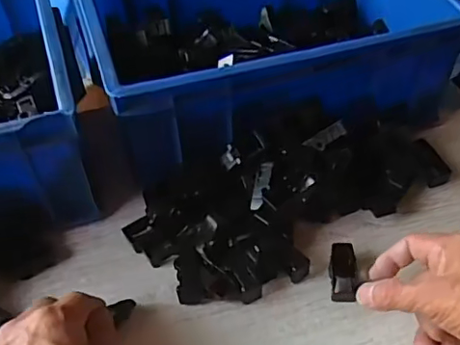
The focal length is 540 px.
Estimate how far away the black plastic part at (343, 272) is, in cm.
46.5
